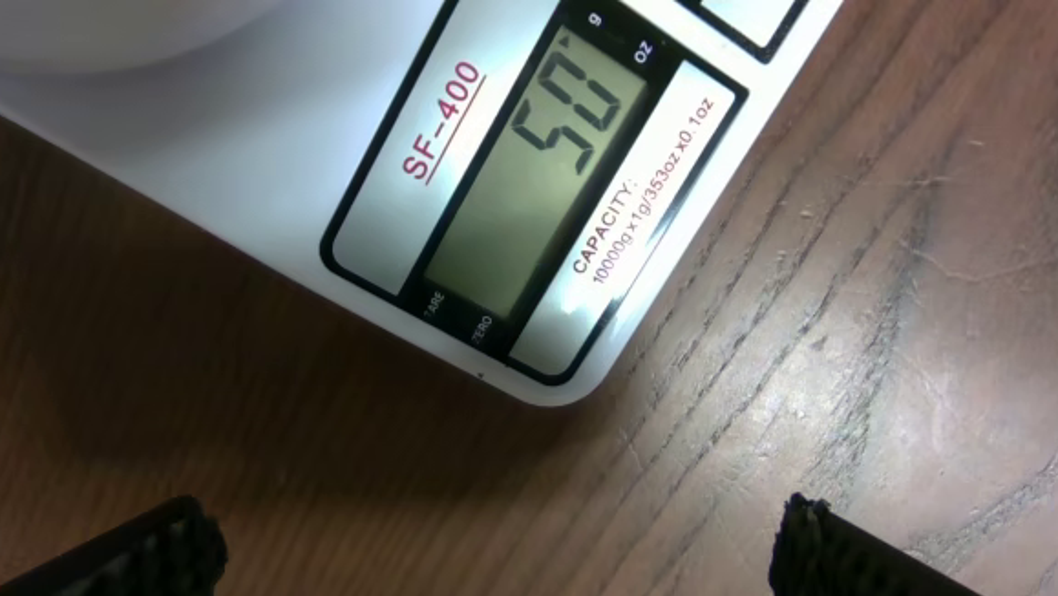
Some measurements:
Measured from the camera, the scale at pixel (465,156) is 11 centimetres away.
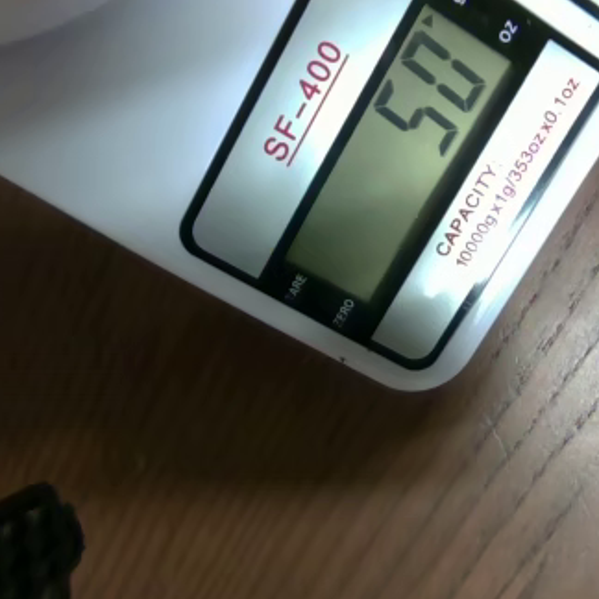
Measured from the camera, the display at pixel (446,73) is 11 centimetres away.
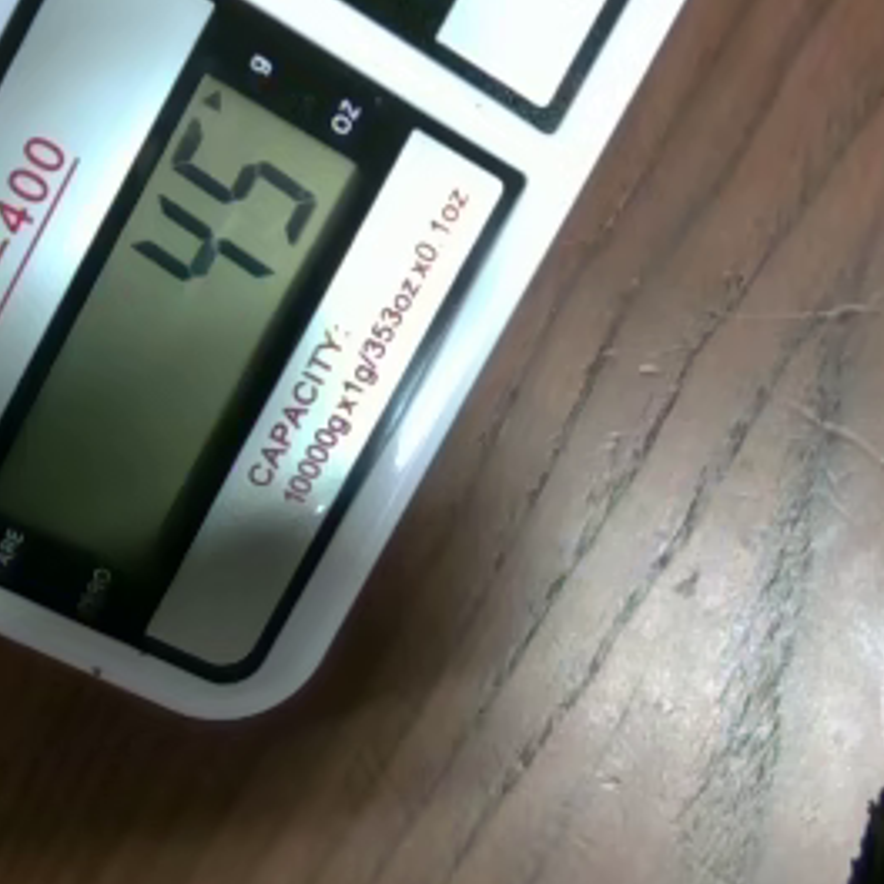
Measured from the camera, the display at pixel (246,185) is 12 centimetres away.
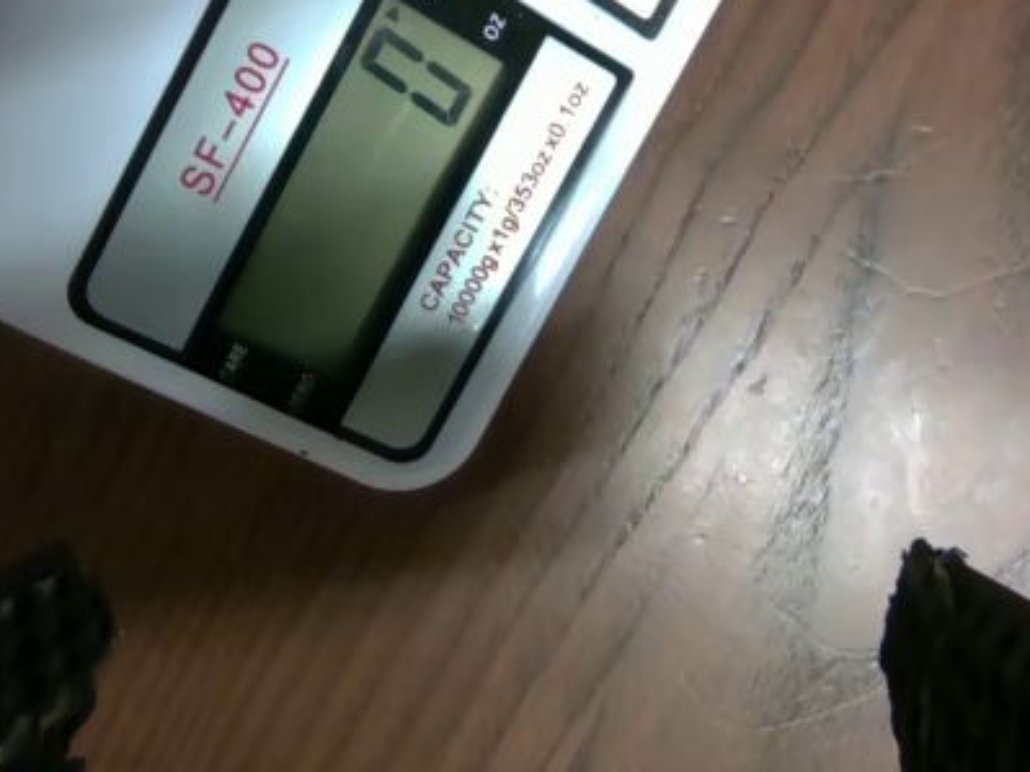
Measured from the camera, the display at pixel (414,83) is 12 centimetres away.
